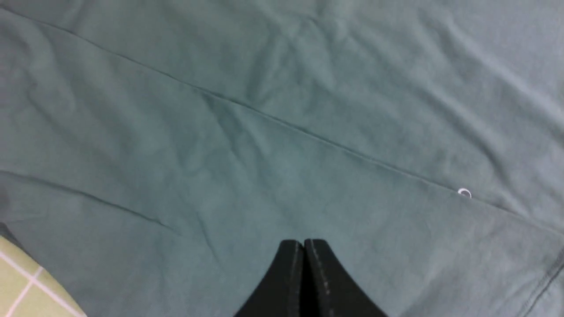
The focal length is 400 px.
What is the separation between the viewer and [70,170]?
0.304 m

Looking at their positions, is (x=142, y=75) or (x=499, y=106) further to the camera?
(x=142, y=75)

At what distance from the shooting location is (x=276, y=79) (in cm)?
29.8

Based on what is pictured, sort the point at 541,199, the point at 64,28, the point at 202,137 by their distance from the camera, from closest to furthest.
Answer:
1. the point at 541,199
2. the point at 202,137
3. the point at 64,28

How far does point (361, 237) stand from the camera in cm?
26.1

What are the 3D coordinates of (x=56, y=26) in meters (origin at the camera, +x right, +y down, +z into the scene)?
(-0.200, -0.120, 0.343)

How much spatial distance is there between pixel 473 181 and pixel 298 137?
11.9 cm

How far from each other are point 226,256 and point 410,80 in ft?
0.581

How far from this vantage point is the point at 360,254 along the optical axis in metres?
0.258

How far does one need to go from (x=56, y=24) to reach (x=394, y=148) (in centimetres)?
30.1

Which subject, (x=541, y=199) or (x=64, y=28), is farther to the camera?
(x=64, y=28)

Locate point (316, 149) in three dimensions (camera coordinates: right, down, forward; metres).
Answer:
(0.018, -0.011, 0.279)

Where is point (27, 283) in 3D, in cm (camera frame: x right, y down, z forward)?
(-18.8, 8.5, 28.7)

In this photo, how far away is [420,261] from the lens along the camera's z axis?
252 millimetres

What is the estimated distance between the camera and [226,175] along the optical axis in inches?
11.19

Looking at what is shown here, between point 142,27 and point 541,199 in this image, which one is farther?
point 142,27

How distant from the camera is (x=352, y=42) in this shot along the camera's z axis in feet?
0.979

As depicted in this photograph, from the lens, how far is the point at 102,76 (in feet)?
1.055

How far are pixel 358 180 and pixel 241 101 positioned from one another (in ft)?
0.342

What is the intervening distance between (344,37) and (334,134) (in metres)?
0.077

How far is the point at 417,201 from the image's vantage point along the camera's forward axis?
0.261 metres

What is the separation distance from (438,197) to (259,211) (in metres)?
0.118

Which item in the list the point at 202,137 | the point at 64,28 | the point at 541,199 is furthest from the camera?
the point at 64,28
